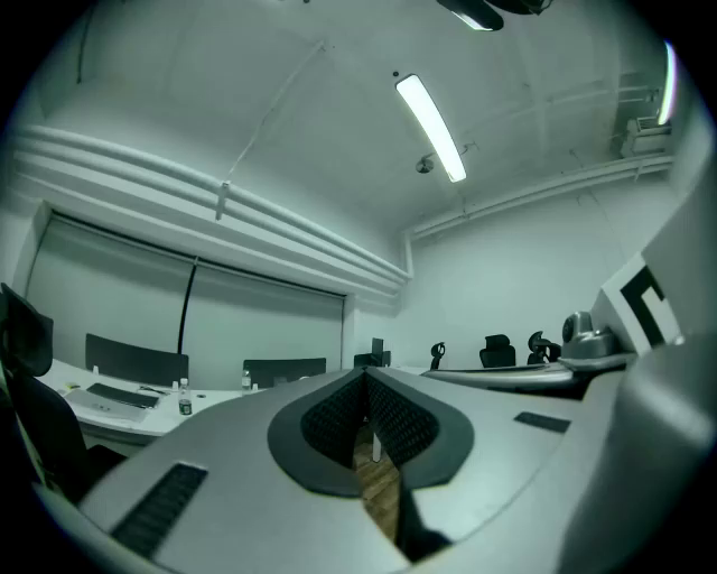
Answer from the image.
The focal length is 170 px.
Seen from the camera, point (240, 296) lies at a depth of 1.39 m.
A string stretched from point (236, 292) to point (255, 178) would measure 1.15 m.
The camera is separated from point (236, 292) by 1.38 m.
Between point (217, 187) and point (417, 323), the nearer to the camera turns out to be point (217, 187).
From the viewpoint of this photo, point (210, 265) is 1.21 m away.
